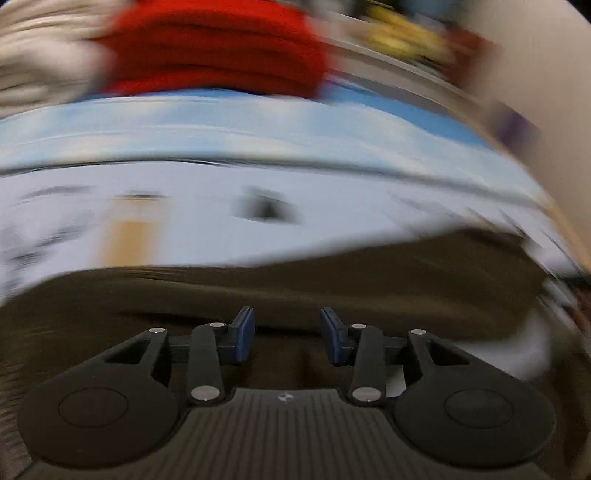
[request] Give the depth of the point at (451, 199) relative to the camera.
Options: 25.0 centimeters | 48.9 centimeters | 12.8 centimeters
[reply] 48.9 centimeters
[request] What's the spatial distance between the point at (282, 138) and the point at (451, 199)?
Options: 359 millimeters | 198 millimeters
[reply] 359 millimeters
